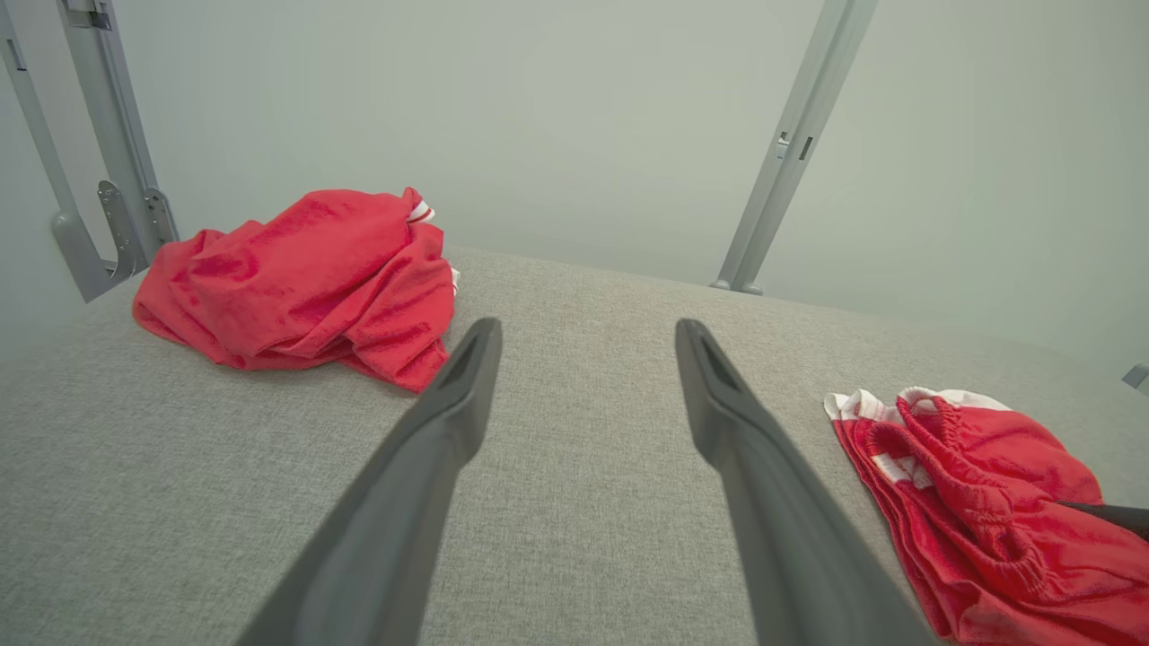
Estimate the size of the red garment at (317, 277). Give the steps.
Actual size ≈ 19.7 cm
Edges: (156, 256), (454, 295)
Apparent size = sqrt((454 - 156)^2 + (295 - 256)^2) = 301 px
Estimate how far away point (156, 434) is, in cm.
21.0
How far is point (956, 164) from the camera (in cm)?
68.0
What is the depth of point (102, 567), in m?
0.16
